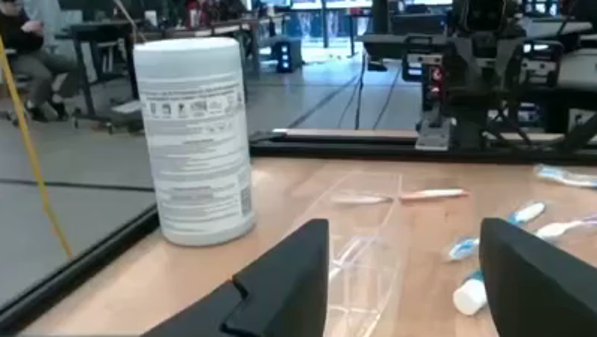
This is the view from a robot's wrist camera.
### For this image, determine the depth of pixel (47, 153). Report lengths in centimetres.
408.4 centimetres

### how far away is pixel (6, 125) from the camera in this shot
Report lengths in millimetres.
5068 millimetres

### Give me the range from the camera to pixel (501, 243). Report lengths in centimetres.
8.8 centimetres

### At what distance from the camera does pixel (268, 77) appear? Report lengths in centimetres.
541.0 centimetres

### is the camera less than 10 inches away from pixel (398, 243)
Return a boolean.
False

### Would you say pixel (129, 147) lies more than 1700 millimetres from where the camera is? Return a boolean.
True

